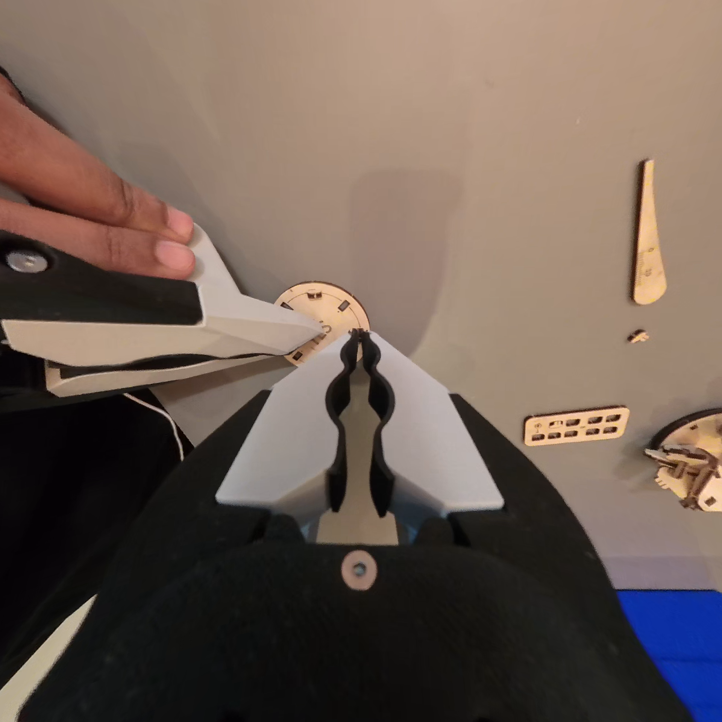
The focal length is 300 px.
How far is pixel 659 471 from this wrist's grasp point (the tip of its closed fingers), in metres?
0.19

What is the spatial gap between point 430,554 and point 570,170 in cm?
13.9

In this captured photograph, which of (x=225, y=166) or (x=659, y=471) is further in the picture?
(x=659, y=471)

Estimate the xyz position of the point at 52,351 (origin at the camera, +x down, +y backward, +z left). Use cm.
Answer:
(-0.2, -8.0, 8.2)

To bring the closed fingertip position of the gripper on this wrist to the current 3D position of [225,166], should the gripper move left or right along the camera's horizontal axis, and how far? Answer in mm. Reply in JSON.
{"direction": "left", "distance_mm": 55}

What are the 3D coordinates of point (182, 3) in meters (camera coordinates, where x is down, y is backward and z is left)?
(-0.115, -0.097, 0.057)

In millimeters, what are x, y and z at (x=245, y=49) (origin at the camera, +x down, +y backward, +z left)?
(-105, -102, 39)

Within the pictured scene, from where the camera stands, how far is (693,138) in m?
0.11

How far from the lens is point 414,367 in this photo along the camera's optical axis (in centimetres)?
10.6

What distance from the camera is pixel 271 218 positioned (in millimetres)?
132

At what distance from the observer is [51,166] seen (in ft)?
0.25

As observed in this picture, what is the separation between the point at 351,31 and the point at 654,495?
31.2cm

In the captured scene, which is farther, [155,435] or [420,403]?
[155,435]

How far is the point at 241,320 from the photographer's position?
10.5cm

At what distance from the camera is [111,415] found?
199 millimetres

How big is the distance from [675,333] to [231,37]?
221mm

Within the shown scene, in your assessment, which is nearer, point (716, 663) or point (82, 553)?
point (82, 553)

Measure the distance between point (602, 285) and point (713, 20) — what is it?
8.2 centimetres

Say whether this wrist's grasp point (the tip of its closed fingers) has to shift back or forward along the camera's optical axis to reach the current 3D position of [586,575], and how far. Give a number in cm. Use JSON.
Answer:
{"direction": "back", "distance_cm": 10.0}

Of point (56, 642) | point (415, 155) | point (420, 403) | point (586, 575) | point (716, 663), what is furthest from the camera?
point (56, 642)

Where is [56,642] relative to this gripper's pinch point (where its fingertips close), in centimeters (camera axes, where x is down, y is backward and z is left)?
(79.5, -68.7, 84.3)

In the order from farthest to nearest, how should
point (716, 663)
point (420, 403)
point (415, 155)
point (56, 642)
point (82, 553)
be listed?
point (56, 642)
point (716, 663)
point (82, 553)
point (415, 155)
point (420, 403)

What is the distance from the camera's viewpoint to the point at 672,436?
0.571 ft

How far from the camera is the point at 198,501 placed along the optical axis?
0.06 meters

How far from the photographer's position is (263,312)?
0.380ft

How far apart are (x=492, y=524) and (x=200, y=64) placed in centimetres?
16.5

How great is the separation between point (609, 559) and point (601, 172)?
316 mm
